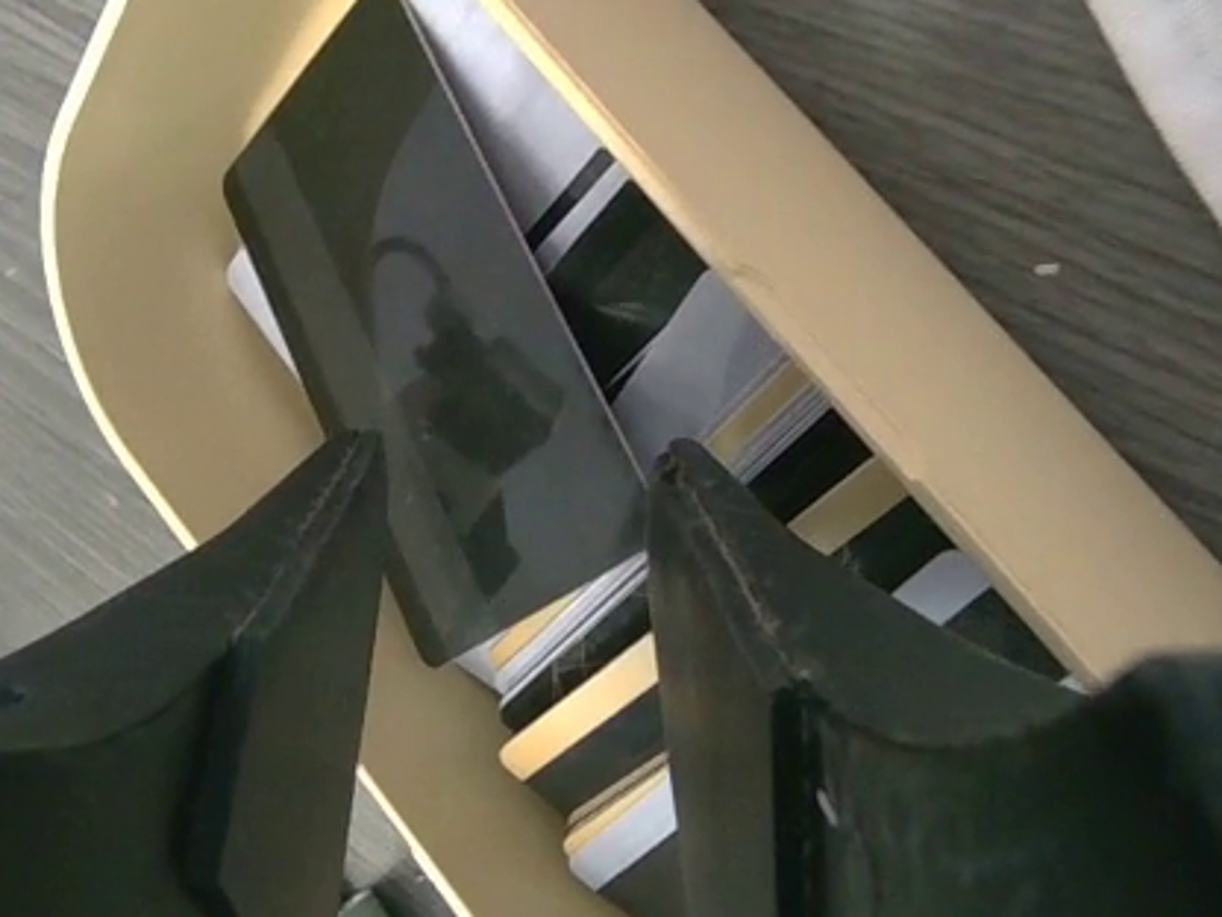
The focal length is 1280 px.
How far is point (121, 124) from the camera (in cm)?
17.6
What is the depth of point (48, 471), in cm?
28.8
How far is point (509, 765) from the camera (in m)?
0.184
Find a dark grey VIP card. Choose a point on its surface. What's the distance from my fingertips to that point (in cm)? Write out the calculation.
Where the fingertips would meet: pixel (508, 464), depth ≈ 14.9 cm
Dark grey VIP card: pixel (424, 330), depth ≈ 17.2 cm
Forward = object depth − fingertip depth = 17.2 − 14.9 = 2.3 cm
Right of the fingertips ≈ -1.2 cm
Down from the fingertips ≈ -1.5 cm
Straight-line distance = √(forward² + right² + down²) = √(2.3² + (-1.2)² + (-1.5)²) = 3.0 cm
